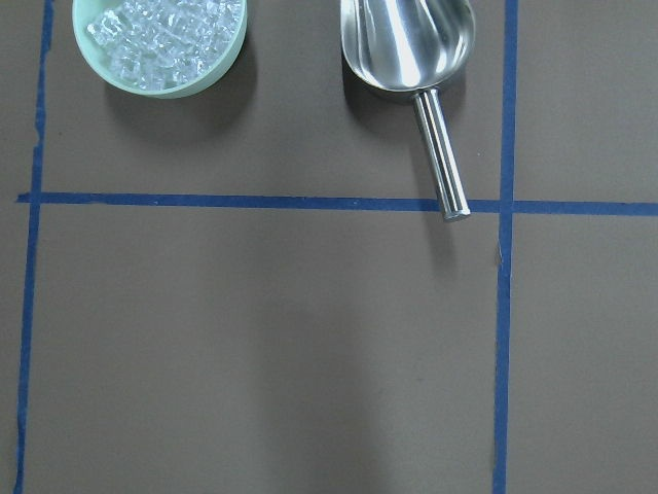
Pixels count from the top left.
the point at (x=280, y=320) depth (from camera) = 389 mm.
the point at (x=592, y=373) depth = 361 mm.
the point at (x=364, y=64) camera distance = 355 mm.
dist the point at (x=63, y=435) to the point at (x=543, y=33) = 517 mm.
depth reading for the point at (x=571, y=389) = 362 mm.
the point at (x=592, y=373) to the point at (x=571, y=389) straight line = 20 mm.
